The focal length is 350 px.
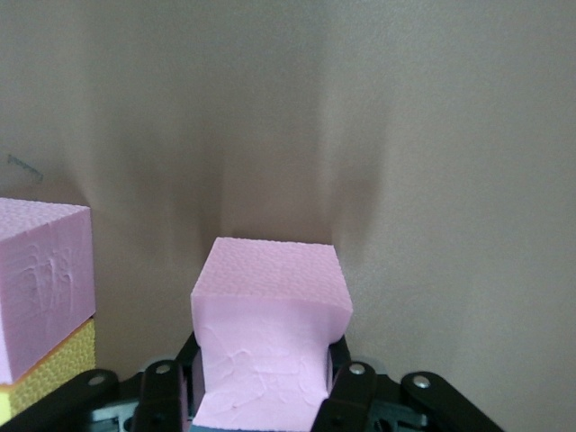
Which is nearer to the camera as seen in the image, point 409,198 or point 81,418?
point 81,418

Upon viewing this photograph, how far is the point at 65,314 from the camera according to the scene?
0.174m

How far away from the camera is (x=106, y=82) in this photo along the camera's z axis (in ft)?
0.552

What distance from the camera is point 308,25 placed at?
0.520 ft

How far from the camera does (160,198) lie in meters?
0.182

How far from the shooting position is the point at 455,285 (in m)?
0.186

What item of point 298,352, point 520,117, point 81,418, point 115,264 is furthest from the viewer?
point 115,264

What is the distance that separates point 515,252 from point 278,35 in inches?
6.33

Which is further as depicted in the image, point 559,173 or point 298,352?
point 559,173

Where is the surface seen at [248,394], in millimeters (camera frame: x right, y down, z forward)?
(-17, 70, 139)

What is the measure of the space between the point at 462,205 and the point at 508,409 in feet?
0.425

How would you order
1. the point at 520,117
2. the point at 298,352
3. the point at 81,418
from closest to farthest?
the point at 81,418 → the point at 298,352 → the point at 520,117

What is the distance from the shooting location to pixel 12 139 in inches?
6.99

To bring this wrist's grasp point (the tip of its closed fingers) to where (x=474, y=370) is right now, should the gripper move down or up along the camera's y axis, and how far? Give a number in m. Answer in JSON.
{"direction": "down", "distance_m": 0.024}

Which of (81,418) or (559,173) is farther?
(559,173)

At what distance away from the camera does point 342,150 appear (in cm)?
17.2

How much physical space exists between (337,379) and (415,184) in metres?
0.104

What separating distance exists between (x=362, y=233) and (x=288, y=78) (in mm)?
85

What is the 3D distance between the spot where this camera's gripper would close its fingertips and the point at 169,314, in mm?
68

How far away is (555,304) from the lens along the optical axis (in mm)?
186

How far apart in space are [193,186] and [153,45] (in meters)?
0.069

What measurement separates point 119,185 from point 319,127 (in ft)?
0.354

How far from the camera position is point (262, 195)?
0.587 feet

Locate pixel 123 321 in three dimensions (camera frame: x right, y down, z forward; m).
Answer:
(-0.097, 0.059, 0.201)

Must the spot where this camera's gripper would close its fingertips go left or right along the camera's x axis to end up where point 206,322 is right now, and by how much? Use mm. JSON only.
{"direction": "left", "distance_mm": 21}

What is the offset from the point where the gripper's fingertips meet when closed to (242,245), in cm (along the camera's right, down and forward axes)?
(-1.4, -5.0, 1.0)

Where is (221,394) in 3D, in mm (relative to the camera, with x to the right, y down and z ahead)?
(-28, 70, 139)
